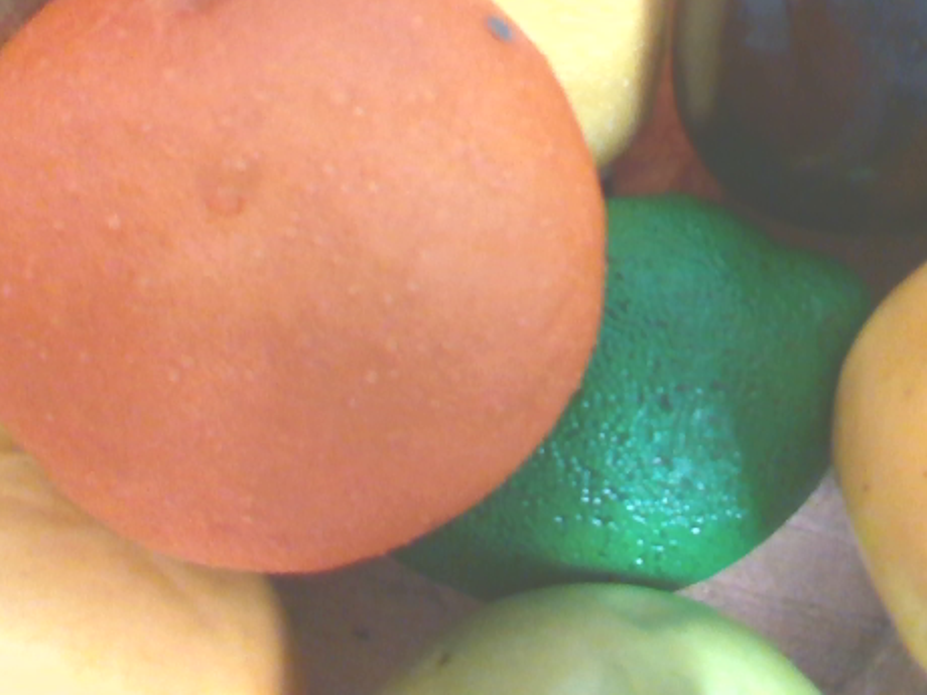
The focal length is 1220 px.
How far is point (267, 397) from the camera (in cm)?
11.9
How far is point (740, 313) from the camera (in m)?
0.173
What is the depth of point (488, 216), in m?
0.122
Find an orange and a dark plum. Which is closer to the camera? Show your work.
Orange: pixel (271, 242), depth ≈ 11.5 cm
Dark plum: pixel (895, 31), depth ≈ 15.8 cm
Comparison: 11.5 < 15.8
Closer to the camera: orange
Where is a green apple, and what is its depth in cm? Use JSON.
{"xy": [603, 657], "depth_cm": 15.1}
